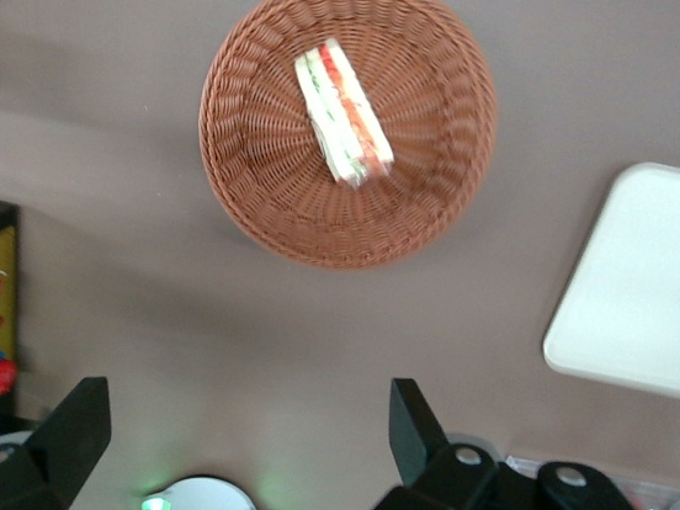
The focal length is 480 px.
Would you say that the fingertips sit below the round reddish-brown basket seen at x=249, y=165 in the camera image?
Yes.
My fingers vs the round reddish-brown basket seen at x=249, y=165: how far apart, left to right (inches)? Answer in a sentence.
For the fingers to line up with the round reddish-brown basket seen at x=249, y=165, the hand should shift 1.2 inches left.
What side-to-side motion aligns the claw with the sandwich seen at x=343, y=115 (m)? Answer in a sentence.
The horizontal offset in the image from the tool tip to the sandwich seen at x=343, y=115 is 0.062 metres right.
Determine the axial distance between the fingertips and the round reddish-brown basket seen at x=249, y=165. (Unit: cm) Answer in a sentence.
The round reddish-brown basket seen at x=249, y=165 lies ahead of the gripper tips, along the gripper axis, by 38.8 centimetres.
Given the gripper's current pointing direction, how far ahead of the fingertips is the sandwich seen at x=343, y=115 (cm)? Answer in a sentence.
The along-axis distance from the fingertips to the sandwich seen at x=343, y=115 works out to 29.0 centimetres.
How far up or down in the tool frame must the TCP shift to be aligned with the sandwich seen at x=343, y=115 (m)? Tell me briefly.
Go 0.111 metres up.
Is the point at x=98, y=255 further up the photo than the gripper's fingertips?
Yes.
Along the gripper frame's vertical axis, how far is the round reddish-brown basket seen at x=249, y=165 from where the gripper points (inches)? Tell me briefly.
Shift 2.5 inches up.
